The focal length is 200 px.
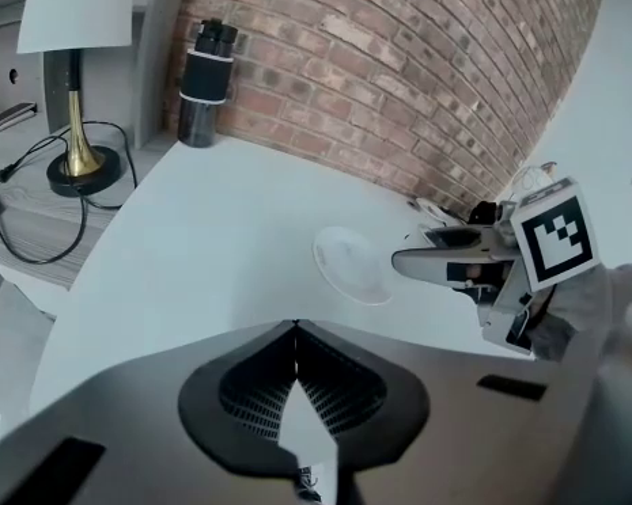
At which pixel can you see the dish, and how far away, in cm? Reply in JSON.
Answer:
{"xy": [352, 266], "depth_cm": 31.8}

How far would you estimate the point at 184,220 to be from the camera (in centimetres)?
23.7

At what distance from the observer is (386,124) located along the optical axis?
49.9 centimetres

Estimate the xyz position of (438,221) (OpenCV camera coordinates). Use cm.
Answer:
(44.0, -9.9, 68.6)

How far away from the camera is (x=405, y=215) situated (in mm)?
588

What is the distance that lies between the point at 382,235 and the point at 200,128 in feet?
1.448

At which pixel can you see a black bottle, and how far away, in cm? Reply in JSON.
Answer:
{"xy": [201, 84], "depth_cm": 25.5}

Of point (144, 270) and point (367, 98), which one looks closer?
point (144, 270)

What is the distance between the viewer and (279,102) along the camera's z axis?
40.8 cm

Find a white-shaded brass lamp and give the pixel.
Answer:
(79, 42)

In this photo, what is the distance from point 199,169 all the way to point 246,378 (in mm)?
367

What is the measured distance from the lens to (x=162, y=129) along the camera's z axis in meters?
0.370

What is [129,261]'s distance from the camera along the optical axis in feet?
0.561

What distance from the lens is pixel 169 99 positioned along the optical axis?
1.091ft

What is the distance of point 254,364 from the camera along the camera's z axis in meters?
0.071

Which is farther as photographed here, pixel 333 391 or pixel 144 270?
pixel 144 270

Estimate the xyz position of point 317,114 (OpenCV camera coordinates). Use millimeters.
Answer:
(10, -346, 449)

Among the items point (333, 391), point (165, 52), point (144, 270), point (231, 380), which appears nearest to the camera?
point (231, 380)

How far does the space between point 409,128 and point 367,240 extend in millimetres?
406

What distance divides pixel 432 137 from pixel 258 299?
683 millimetres
